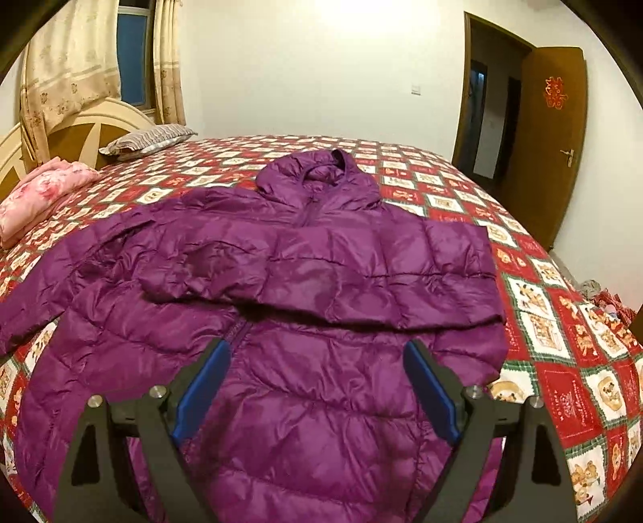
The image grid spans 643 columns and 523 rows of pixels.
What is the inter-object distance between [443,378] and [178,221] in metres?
0.343

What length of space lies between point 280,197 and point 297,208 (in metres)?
0.037

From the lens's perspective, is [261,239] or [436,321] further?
[261,239]

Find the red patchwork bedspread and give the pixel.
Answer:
[563, 322]

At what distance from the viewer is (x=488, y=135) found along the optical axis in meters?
2.736

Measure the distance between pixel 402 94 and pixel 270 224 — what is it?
210.5 centimetres

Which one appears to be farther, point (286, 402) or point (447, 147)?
point (447, 147)

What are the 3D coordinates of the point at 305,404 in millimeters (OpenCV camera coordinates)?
(-5, 78, 134)

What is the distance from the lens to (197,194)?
14.50 inches

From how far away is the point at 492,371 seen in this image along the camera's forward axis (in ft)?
0.454

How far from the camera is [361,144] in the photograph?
1.021 metres

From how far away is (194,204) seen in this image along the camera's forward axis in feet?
1.189

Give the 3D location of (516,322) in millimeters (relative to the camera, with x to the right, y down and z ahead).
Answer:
(226, 52, 202)

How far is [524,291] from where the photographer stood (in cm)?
24.2

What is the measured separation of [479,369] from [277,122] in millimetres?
2290

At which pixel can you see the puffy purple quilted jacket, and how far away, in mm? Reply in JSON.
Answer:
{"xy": [281, 281], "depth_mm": 205}

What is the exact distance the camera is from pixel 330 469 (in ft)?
0.341

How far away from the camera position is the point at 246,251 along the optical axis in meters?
0.243

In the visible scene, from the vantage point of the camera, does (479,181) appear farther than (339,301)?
Yes
